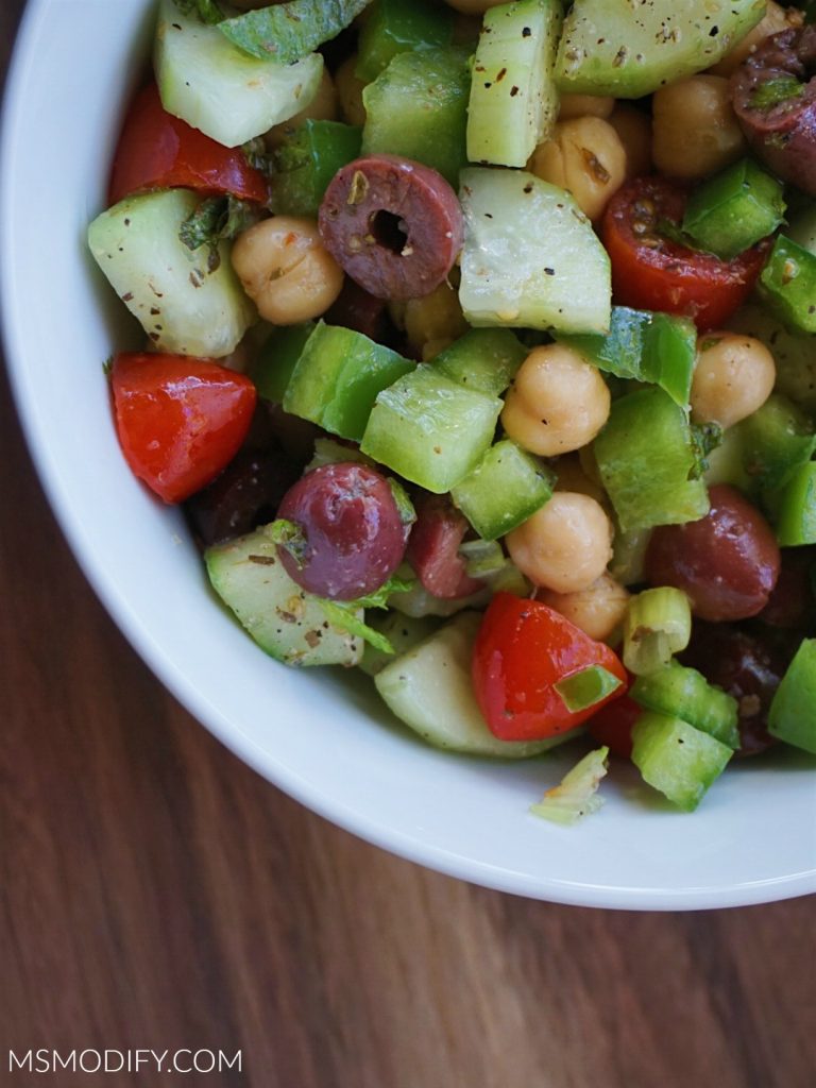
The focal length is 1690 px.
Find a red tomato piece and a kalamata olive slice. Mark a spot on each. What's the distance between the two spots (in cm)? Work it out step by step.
Red tomato piece: pixel (670, 258), depth ≈ 20.5 cm
Kalamata olive slice: pixel (392, 225), depth ≈ 19.6 cm
Difference in the image plane ≈ 3.4 cm
Depth difference = 20.5 - 19.6 = 0.9 cm
Total distance = √(difference in the image plane² + depth difference²) = √(3.4² + 0.9²) = 3.5 cm
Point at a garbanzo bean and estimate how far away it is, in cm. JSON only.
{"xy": [286, 270], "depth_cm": 20.2}
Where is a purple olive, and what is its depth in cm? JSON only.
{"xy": [344, 531], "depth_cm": 19.4}
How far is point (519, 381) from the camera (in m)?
0.203
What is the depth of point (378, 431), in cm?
19.8
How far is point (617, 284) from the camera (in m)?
0.207
